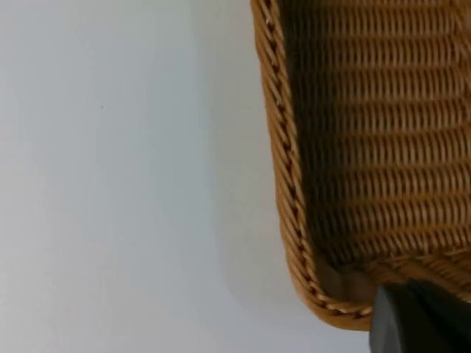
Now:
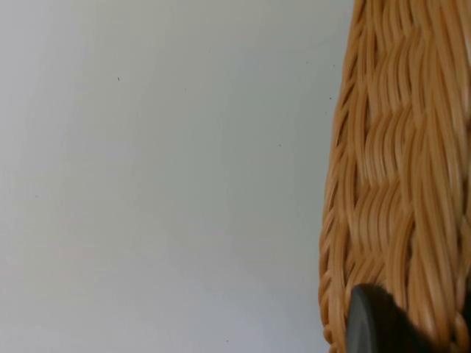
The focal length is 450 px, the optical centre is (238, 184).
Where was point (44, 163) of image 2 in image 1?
[71, 183]
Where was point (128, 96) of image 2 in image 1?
[114, 114]
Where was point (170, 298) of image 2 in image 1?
[199, 254]
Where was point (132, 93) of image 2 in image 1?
[116, 110]
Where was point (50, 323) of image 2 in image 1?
[114, 297]
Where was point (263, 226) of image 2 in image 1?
[257, 174]
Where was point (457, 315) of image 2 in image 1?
on the gripper
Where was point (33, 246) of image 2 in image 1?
[84, 245]
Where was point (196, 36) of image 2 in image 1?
[150, 48]
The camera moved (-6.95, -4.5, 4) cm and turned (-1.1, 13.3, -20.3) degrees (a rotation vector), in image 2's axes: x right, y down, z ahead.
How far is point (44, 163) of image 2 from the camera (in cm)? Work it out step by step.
Match in image 1: (71, 183)
Lens distortion: small
Without the rotation = (71, 183) rotated by (1.1, -13.3, 20.3) degrees = (-45, 89)
Shift in x = -45 - 44 = -89 px
Pixels from centre = -45 - 238 = -283 px
Depth = (focal length * move right - pixels from centre * move ahead) / shift = (450 * (-6.95) - (-283) * 4) / (-89) = (-3127.5 - (-1132)) / (-89) = -1995.5 / (-89) = 22.4 cm
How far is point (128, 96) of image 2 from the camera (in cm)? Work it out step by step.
Match in image 1: (114, 114)
Lens distortion: small
Without the rotation = (114, 114) rotated by (1.1, -13.3, 20.3) degrees = (32, 37)
Shift in x = 32 - 128 = -96 px
Pixels from centre = 32 - 238 = -206 px
Depth = (focal length * move right - pixels from centre * move ahead) / shift = (450 * (-6.95) - (-206) * 4) / (-96) = (-3127.5 - (-824)) / (-96) = -2303.5 / (-96) = 24.0 cm
